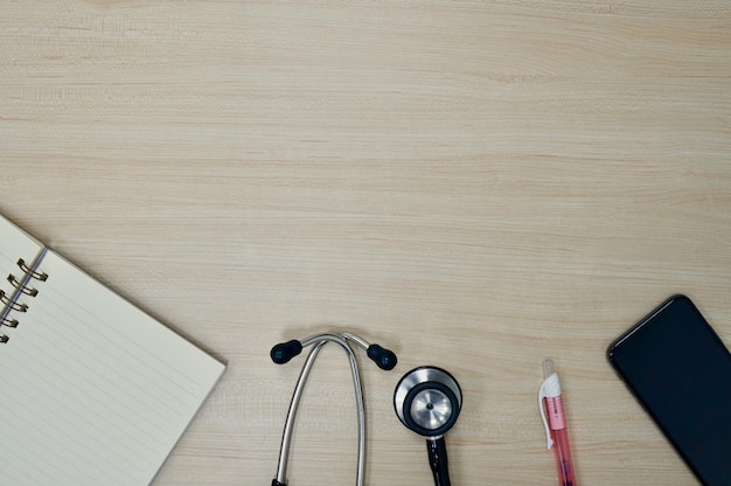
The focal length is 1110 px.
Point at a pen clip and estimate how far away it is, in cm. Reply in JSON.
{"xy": [548, 393], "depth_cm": 76.1}
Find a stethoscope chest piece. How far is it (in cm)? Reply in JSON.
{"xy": [427, 401], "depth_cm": 74.1}
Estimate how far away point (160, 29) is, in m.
0.784
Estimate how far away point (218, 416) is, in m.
0.768
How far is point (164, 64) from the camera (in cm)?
78.3
